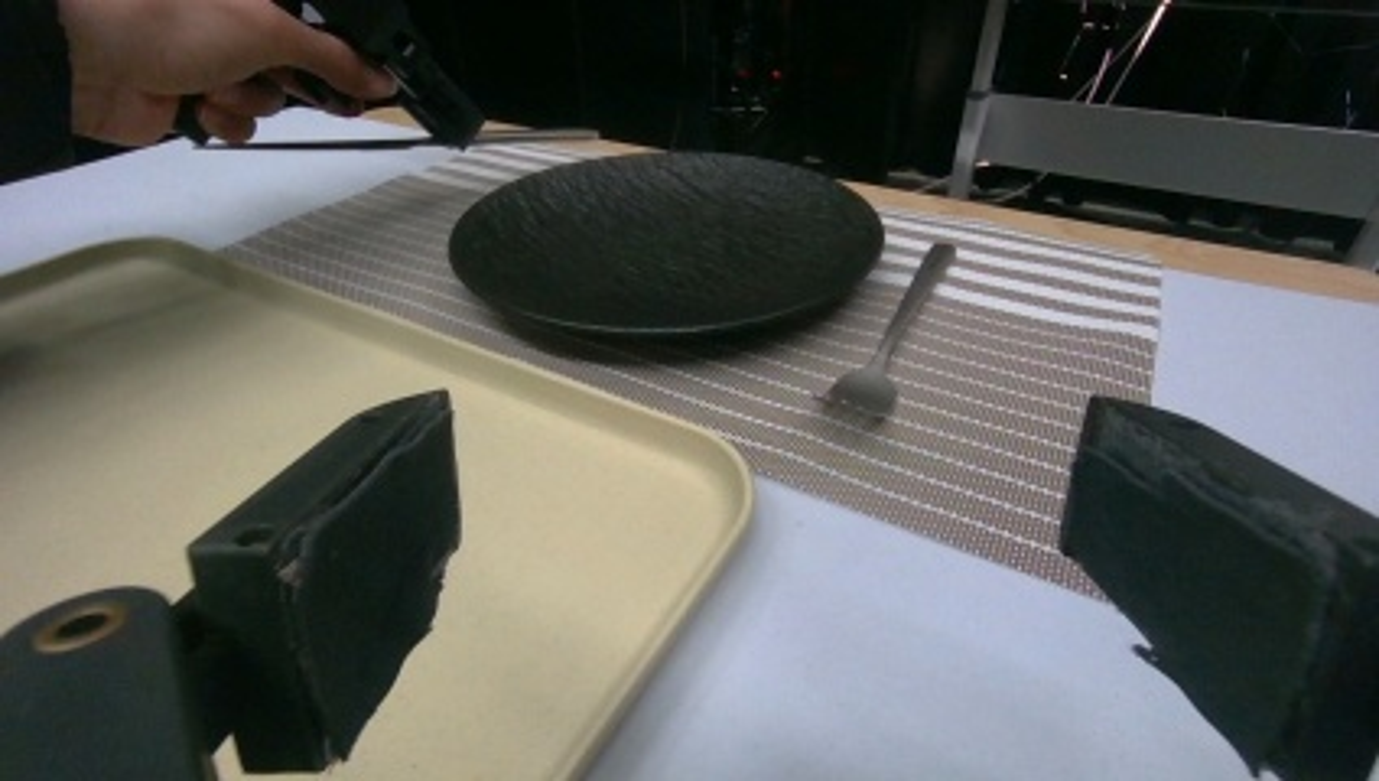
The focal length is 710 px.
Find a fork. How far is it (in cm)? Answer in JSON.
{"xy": [863, 395], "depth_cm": 26.7}
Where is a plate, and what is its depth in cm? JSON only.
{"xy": [678, 242], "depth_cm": 36.3}
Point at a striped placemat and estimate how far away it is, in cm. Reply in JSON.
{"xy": [1032, 336], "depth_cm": 30.0}
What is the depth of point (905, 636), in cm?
18.4
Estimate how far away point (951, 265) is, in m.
0.356
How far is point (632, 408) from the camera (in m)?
0.242
